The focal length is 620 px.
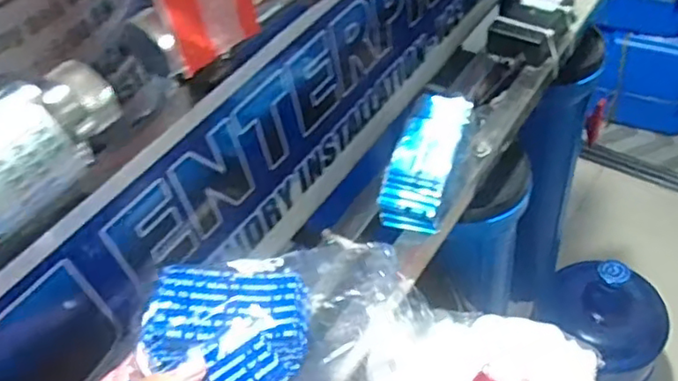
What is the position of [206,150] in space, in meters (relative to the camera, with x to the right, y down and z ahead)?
(-0.088, -0.027, 0.439)

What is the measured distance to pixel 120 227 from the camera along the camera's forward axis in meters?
0.398

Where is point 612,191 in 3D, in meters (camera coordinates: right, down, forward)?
(0.830, 0.004, 1.799)

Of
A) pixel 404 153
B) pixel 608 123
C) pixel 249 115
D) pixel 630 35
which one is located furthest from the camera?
pixel 608 123

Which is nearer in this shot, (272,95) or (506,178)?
(272,95)

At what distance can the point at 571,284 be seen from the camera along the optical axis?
3.657 feet

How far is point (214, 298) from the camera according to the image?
1.283 feet

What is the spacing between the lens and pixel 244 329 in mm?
367

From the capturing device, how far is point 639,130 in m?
1.955

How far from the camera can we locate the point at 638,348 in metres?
1.111

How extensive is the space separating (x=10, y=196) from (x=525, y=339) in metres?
0.439

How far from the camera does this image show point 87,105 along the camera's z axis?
1.146 feet

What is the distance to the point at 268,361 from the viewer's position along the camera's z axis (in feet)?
1.136

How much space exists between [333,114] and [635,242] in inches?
59.45

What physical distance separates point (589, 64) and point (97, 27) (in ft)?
1.781

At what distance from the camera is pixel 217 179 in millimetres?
456

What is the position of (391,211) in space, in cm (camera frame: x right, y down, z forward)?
(4.4, 1.8, 51.0)

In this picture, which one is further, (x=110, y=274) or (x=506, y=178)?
(x=506, y=178)

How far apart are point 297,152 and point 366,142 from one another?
0.365 feet

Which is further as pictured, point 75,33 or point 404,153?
point 404,153

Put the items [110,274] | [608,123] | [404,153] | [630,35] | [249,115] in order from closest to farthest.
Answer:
[110,274] → [249,115] → [404,153] → [630,35] → [608,123]

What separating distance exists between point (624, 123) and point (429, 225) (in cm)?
171.0
